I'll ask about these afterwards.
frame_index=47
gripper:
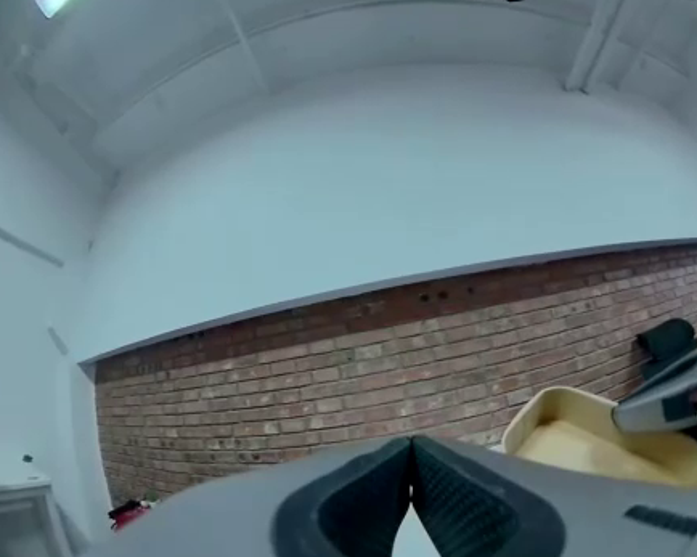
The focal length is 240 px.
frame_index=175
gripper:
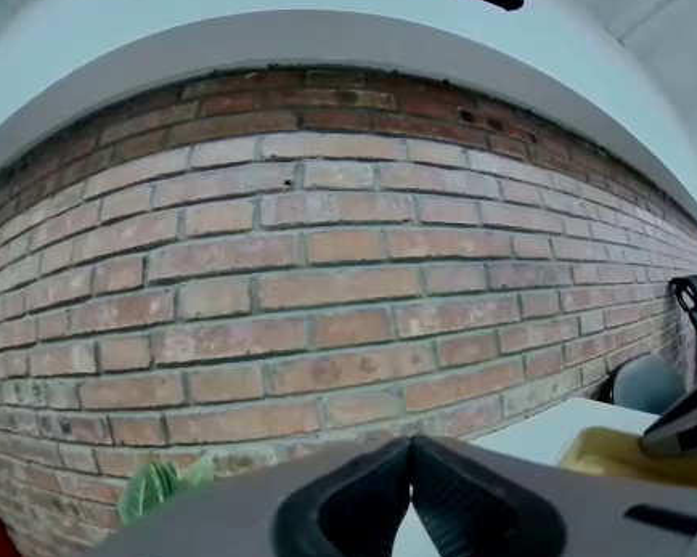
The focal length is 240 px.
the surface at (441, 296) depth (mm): 350
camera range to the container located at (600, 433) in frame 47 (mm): 111
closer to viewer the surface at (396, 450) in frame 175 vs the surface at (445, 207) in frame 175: surface at (396, 450) in frame 175
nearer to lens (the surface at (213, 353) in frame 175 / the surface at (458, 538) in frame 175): surface at (458, 538) in frame 175
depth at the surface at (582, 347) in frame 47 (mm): 658
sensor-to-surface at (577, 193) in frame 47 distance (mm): 793
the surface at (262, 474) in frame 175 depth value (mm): 67
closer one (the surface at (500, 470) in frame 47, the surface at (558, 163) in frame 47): surface at (500, 470) in frame 47
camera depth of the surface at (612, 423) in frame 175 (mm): 195
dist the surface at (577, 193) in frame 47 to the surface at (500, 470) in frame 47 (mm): 1311
